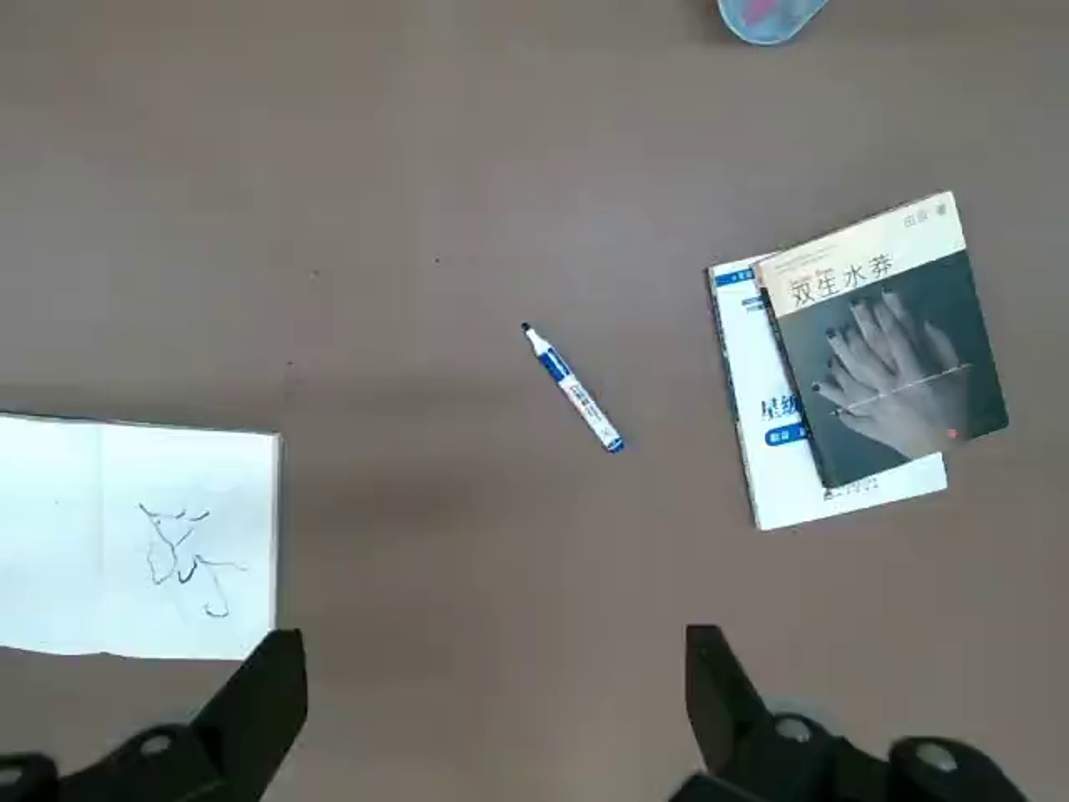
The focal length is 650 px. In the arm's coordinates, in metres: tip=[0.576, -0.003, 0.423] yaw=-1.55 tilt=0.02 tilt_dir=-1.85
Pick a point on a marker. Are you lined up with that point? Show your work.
Marker: at (572, 390)
Going straight down, the gripper lands at: (519, 408)
Gap right in the picture: about 0.045 m
Gap up in the picture: about 0.017 m
Picture right, in the arm's axes = (cos(yaw), sin(yaw)) = (cos(-1.55), sin(-1.55)) = (0.021, -1.000)
Picture up, in the arm's axes = (-sin(yaw), cos(yaw)) = (1.000, 0.021)
Move = gap right * picture right + gap up * picture up = 0.045 * (0.021, -1.000) + 0.017 * (1.000, 0.021) = (0.018, -0.045) m
Target = tip + move = (0.576, -0.003) + (0.018, -0.045) = (0.594, -0.048) m
Distance to move = sqrt(0.018^2 + (-0.045)^2) = 0.048 m
Lined up (within 0.02 m)? 0.048 >= 0.02, so no
